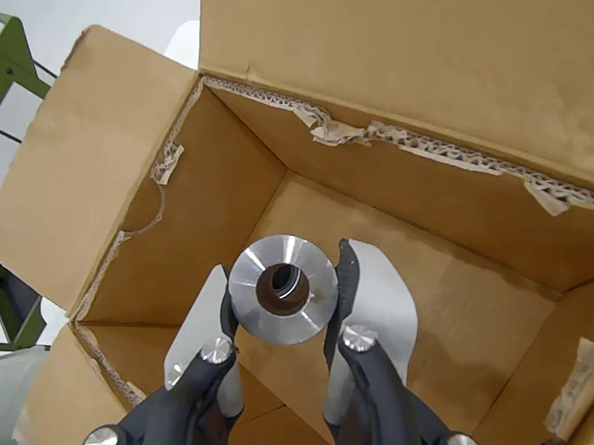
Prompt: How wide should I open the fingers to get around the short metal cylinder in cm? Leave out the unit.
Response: 3.6

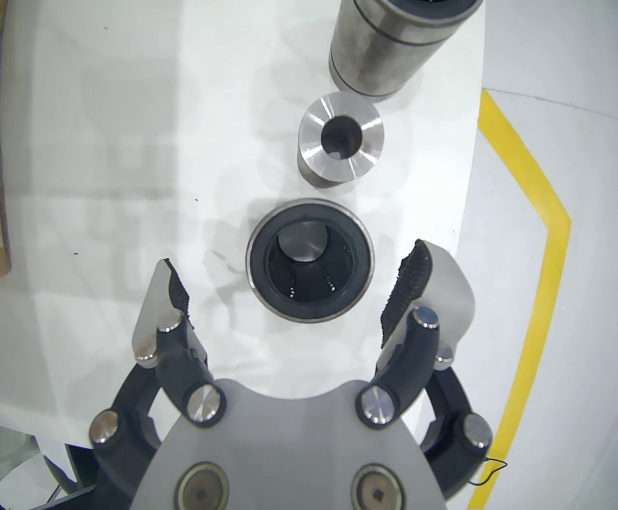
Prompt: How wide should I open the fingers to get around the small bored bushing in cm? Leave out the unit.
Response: 3.8

